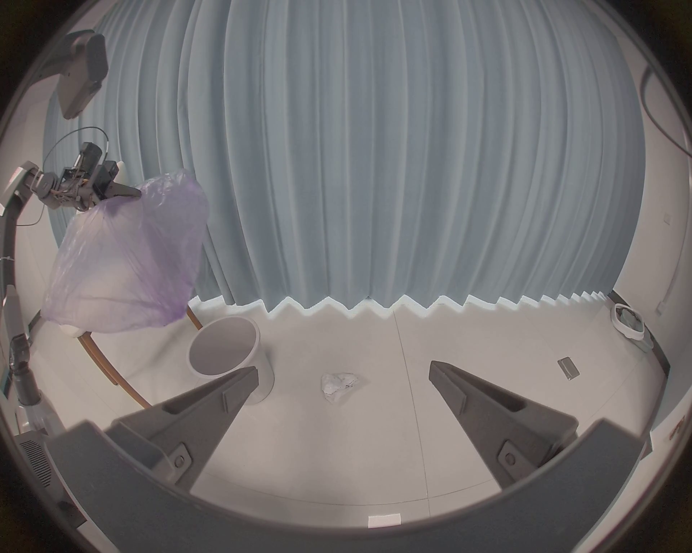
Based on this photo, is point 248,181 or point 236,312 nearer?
point 248,181

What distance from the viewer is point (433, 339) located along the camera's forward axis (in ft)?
2.39

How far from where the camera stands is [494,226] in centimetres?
62.5

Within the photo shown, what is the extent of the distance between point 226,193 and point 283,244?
1.078ft

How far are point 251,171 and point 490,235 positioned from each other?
984 mm

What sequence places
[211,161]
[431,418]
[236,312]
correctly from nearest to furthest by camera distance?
[431,418] < [211,161] < [236,312]

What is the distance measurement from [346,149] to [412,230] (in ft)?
1.30

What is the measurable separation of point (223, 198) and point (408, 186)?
72.3 centimetres

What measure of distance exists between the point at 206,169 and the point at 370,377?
3.252 feet

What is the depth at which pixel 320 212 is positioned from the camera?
72.6cm

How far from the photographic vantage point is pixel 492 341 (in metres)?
0.67

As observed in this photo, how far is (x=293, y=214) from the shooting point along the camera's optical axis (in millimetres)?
640

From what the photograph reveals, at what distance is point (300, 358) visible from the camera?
0.68 m

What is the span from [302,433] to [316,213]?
0.77m

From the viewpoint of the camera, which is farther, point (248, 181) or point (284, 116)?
point (248, 181)

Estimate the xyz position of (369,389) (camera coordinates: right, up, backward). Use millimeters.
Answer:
(79, -372, -570)

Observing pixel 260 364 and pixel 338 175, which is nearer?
pixel 260 364

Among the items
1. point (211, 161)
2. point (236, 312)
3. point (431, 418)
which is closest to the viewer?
point (431, 418)

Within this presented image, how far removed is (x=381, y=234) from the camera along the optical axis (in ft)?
2.36

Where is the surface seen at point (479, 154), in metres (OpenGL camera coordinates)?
(0.493, 0.454, -0.516)

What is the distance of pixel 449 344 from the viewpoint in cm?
69.6

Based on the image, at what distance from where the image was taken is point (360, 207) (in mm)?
664

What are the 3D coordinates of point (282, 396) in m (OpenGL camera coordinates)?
(-0.212, -0.397, -0.547)
